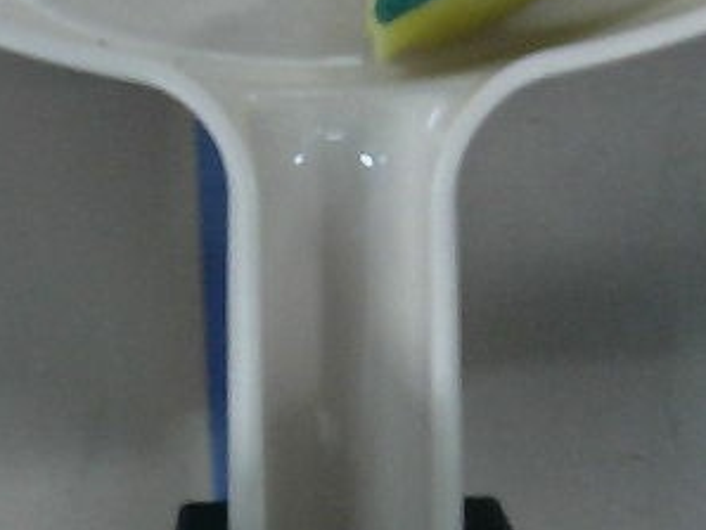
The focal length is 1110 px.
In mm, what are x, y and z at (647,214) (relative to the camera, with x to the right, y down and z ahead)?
(61, -10, 238)

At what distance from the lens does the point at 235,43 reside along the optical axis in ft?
0.658

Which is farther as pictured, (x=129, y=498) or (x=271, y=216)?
(x=129, y=498)

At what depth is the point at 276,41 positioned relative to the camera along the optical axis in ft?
0.660

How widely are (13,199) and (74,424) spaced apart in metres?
0.048

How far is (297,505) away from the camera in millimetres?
150

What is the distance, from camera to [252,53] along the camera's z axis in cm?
20.0

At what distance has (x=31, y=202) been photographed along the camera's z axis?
0.224m

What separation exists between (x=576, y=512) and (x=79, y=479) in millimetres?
106

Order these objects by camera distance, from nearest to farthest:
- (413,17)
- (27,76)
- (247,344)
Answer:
(247,344)
(413,17)
(27,76)

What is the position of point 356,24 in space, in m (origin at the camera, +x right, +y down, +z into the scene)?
(0.000, -0.043, 0.203)

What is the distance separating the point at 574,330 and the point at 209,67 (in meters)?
0.099

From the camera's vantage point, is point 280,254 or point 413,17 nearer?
point 280,254

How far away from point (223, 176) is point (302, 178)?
7.5cm

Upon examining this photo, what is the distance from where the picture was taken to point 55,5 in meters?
0.196

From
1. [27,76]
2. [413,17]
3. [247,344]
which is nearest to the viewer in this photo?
[247,344]

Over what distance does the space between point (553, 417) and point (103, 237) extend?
0.102 metres

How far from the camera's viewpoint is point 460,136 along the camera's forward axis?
0.152 meters

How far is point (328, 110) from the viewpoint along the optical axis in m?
0.159

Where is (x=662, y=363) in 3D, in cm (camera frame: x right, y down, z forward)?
(6.5, 2.1, 24.1)

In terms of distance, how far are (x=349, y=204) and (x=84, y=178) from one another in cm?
8.8

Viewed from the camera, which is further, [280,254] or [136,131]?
[136,131]

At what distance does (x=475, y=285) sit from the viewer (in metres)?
0.235
